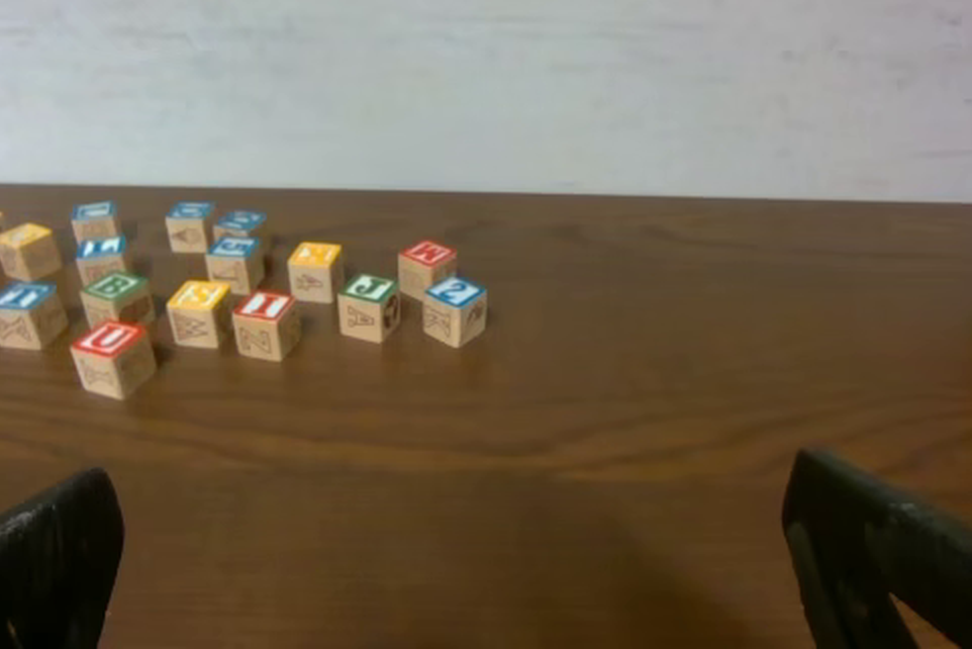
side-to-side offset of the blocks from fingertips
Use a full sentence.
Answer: The lateral offset of the blocks from the gripper fingertips is 7.1 inches to the left.
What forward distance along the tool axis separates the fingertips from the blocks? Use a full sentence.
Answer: The gripper's remaining advance to be level with the blocks is 9.3 inches.
